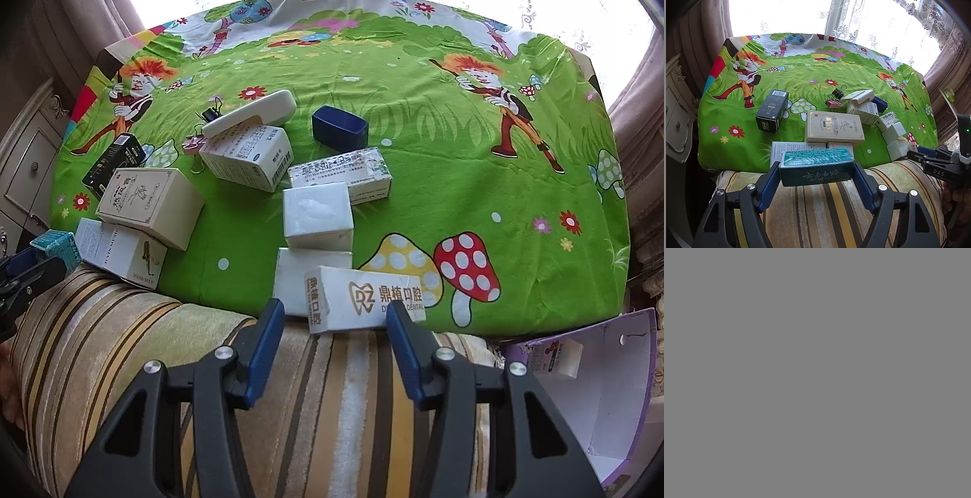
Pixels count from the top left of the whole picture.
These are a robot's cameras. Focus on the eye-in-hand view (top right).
Measured end to end, the cream box at 834,126 is approximately 0.100 metres.
As the crow flies, the cream box at 834,126 to the black box at 773,110 is 0.108 metres.
